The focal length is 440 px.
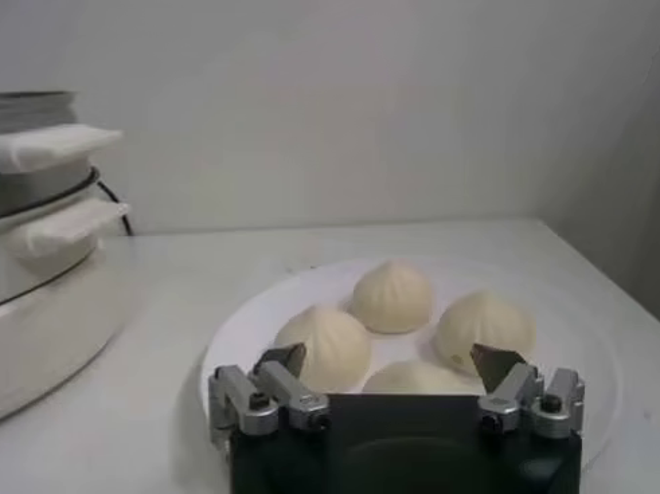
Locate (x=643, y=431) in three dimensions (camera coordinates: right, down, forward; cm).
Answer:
(21.7, 12.8, 28.4)

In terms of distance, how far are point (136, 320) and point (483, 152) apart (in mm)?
504

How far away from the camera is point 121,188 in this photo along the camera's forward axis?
68.0 cm

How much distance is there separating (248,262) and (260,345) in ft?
0.713

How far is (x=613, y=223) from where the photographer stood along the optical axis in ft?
2.191

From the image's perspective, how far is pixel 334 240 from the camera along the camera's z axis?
64.2 cm

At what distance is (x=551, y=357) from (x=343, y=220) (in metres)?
0.395

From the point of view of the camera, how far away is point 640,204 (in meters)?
0.654

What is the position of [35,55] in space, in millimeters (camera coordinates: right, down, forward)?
(-390, -255, 621)

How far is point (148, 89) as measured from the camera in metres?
0.625

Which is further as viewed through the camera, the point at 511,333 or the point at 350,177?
the point at 350,177

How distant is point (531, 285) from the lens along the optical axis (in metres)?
0.431

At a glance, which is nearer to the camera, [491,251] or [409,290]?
[409,290]

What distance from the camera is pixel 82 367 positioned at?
40.1 centimetres

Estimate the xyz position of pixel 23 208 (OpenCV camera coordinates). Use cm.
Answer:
(-21.2, -2.7, 32.4)

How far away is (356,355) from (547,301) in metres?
0.202

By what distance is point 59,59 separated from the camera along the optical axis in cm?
62.0

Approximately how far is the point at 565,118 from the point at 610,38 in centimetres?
11.6

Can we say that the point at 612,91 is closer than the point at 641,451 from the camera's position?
No

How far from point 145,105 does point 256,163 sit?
0.166m

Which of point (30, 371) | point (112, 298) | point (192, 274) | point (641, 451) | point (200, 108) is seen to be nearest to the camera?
point (641, 451)

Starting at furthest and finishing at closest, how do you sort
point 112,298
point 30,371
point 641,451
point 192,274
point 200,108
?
1. point 200,108
2. point 192,274
3. point 112,298
4. point 30,371
5. point 641,451

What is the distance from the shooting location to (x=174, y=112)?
63.3cm
